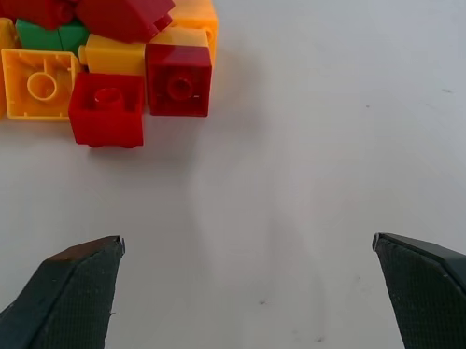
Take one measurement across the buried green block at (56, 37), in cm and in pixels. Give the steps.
Physical size ≈ 3.0 cm
Edge pixels: (19, 37), (87, 37)
Apparent size = 87 - 19 = 68 px
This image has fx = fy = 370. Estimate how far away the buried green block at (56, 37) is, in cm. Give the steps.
Distance = focal length · physical size / apparent size = 370 · 3.0 / 68 = 16.3 cm
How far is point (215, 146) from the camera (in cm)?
18.5
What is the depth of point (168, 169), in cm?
17.4
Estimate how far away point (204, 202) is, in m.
0.169
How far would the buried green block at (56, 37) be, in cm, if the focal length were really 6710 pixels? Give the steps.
Distance = focal length · physical size / apparent size = 6710 · 3.0 / 68 = 296.0 cm
